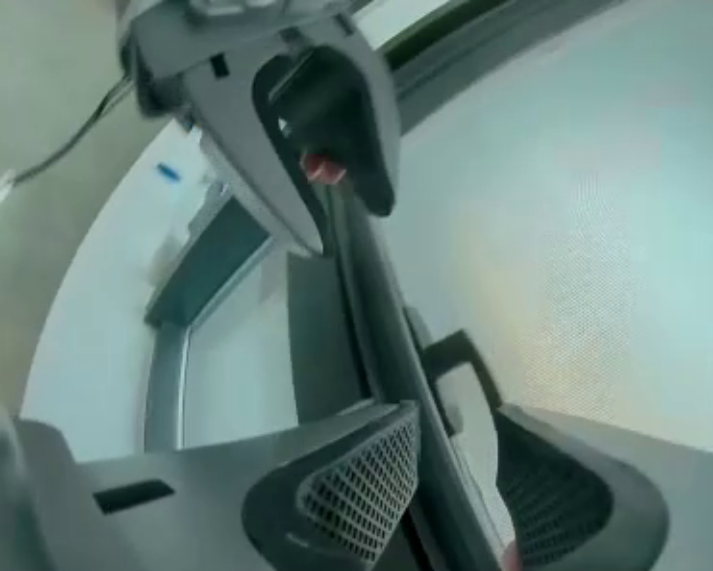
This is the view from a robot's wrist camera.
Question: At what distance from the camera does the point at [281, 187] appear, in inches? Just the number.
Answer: 5

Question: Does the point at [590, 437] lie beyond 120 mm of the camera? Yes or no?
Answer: no

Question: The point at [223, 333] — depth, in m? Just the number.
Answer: 0.68

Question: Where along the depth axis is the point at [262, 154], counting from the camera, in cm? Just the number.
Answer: 12

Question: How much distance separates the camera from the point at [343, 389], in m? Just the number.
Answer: 0.23

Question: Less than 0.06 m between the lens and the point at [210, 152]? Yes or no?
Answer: no

